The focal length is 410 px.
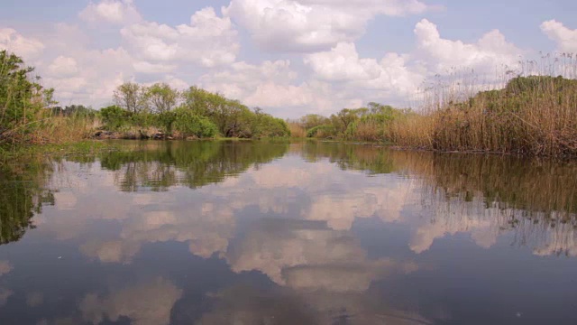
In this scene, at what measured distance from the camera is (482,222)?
4.92m

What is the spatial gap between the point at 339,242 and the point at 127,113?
125ft

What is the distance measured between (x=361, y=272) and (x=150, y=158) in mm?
11524

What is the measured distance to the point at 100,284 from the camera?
2984 mm

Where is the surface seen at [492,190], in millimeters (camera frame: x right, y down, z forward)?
(3608, 486, 7316)

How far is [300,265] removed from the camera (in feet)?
11.3

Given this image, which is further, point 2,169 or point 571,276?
point 2,169

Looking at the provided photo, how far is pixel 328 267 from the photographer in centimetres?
340

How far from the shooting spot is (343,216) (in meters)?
5.28

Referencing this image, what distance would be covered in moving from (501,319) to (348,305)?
0.93m

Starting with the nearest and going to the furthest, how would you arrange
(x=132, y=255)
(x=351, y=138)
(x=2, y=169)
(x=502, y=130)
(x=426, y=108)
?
(x=132, y=255)
(x=2, y=169)
(x=502, y=130)
(x=426, y=108)
(x=351, y=138)

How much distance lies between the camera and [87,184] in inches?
293

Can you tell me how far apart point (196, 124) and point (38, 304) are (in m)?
36.5

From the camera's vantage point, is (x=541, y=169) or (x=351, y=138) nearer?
(x=541, y=169)

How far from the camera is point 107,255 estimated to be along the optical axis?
3.63 m

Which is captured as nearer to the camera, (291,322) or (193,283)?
(291,322)

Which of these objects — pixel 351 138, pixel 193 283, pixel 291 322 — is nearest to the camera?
pixel 291 322

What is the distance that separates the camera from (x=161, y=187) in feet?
23.9

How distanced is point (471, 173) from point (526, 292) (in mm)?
7331

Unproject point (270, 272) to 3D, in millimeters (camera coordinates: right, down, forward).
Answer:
(-139, 867, 3277)

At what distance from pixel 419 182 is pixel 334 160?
643cm

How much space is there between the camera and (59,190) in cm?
676

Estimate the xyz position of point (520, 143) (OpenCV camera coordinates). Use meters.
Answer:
(8.65, -0.69, 15.44)
